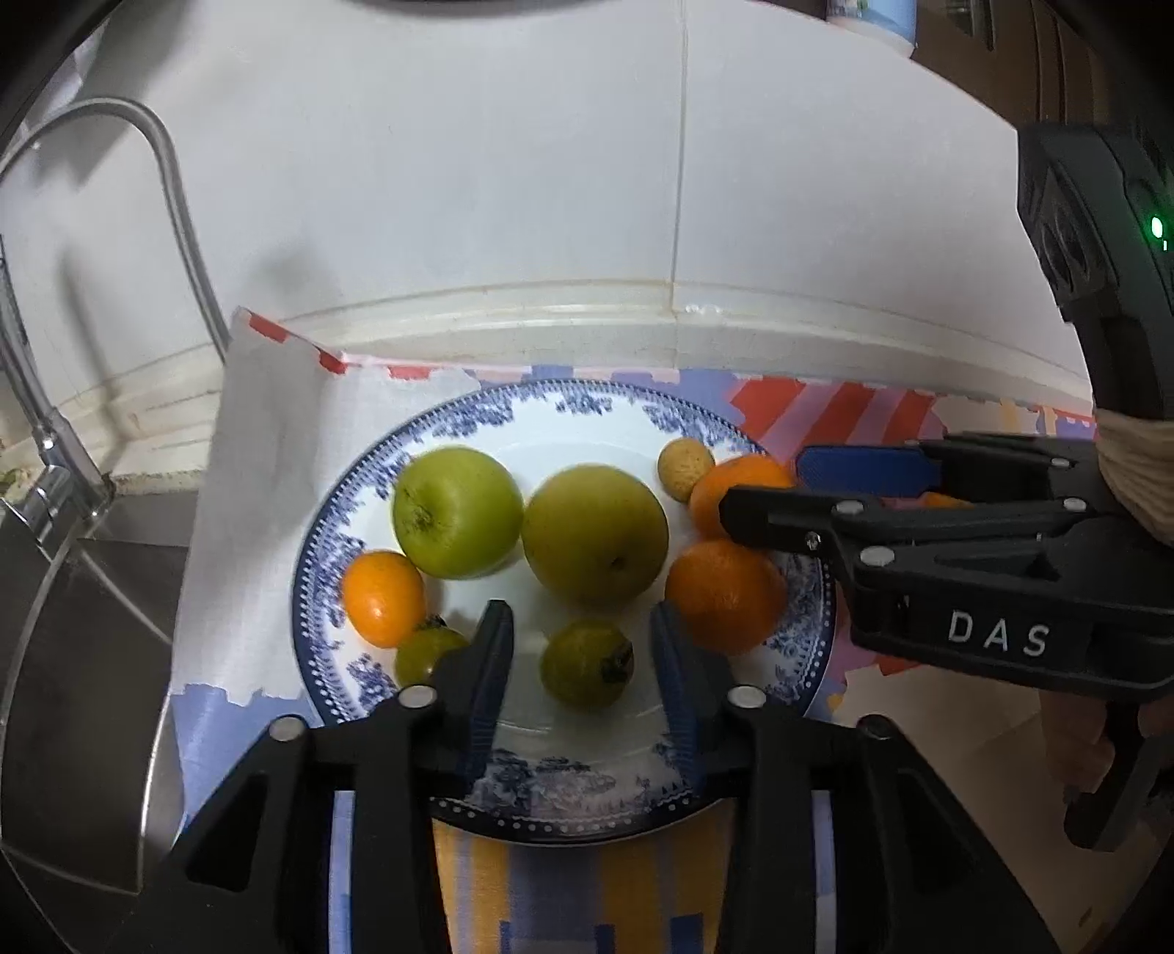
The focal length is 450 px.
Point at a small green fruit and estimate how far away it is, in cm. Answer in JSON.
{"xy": [588, 665], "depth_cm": 12.1}
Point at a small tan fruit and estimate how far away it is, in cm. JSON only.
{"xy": [684, 469], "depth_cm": 18.8}
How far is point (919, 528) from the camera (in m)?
0.077
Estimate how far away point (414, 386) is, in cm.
23.9
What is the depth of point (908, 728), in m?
0.123
